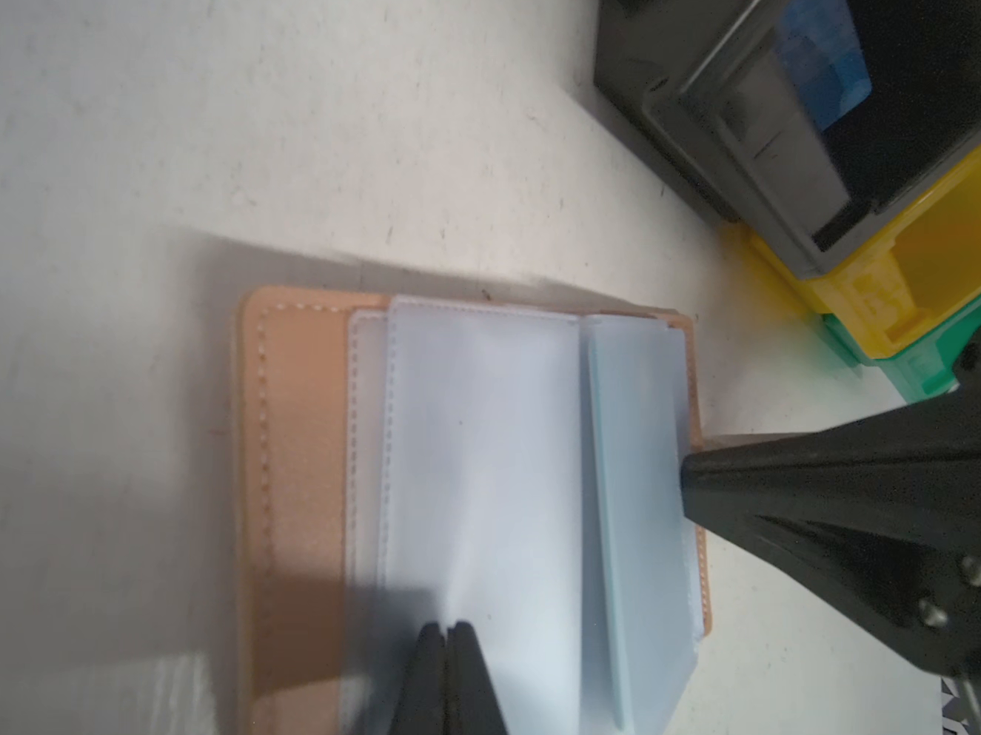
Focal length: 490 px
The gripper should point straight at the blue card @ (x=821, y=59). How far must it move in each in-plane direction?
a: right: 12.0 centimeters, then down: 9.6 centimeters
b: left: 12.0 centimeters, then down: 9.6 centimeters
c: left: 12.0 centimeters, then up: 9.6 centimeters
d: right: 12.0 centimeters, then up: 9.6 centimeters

d

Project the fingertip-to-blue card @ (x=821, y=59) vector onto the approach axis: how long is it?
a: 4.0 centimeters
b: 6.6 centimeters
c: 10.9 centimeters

c

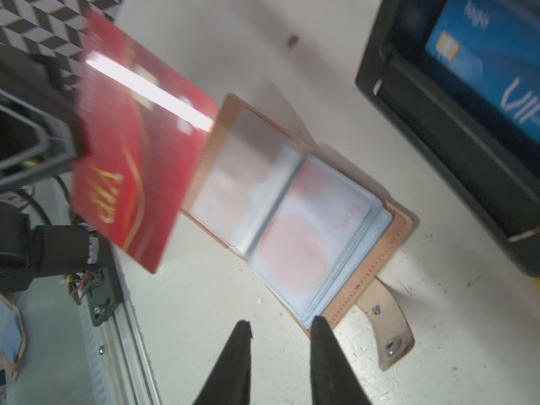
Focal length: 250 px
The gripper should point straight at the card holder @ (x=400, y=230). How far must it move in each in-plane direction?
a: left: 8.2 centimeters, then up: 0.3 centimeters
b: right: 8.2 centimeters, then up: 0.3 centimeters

b

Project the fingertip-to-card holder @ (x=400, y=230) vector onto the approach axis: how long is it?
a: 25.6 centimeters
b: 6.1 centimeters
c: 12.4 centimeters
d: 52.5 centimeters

b

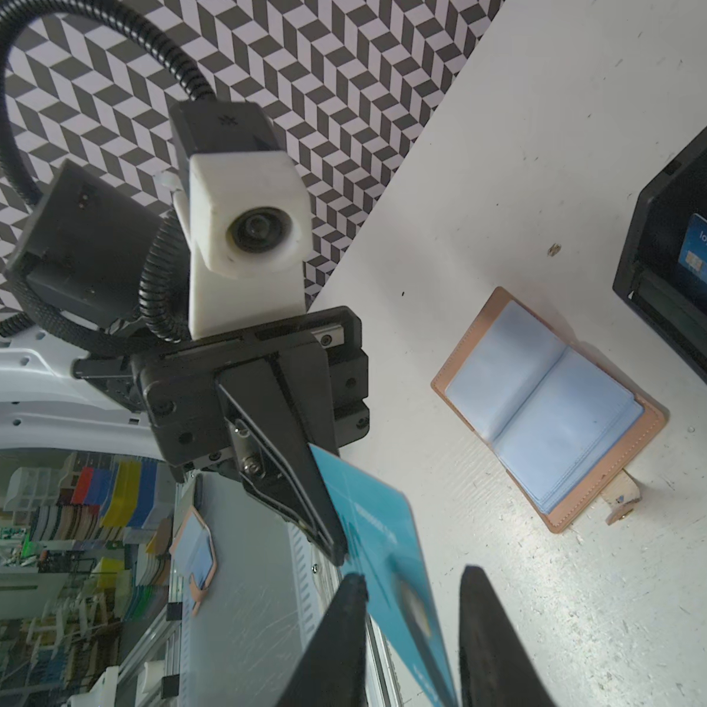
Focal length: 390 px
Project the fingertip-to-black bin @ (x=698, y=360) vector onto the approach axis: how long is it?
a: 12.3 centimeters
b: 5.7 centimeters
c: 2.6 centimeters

a

